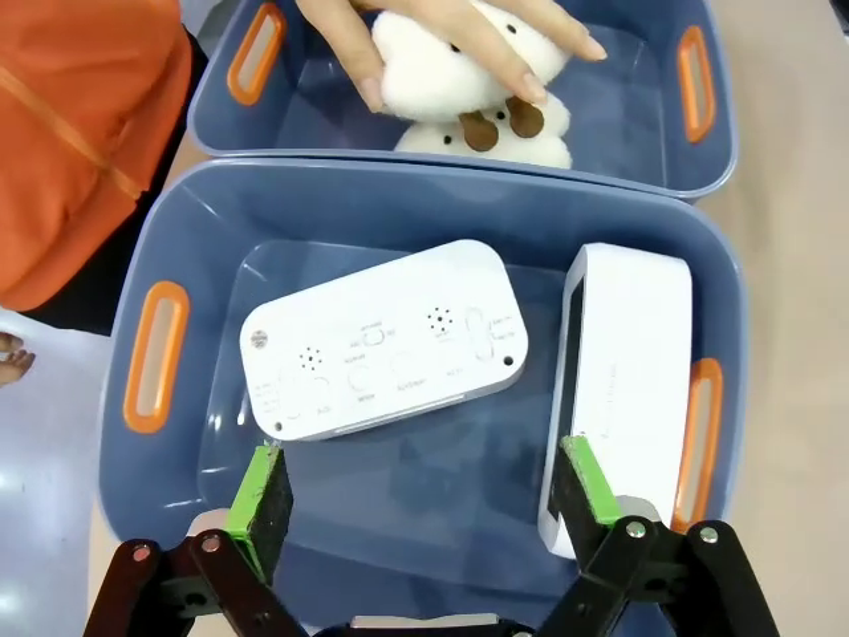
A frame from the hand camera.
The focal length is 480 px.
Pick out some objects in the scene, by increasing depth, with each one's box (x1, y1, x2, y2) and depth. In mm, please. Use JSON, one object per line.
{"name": "white digital alarm clock", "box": [539, 243, 692, 559], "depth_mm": 181}
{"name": "white digital alarm clock", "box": [240, 240, 528, 441], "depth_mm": 217}
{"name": "blue plastic bin", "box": [99, 158, 747, 625], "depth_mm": 250}
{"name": "blue plastic bin", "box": [190, 0, 738, 200], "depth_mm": 278}

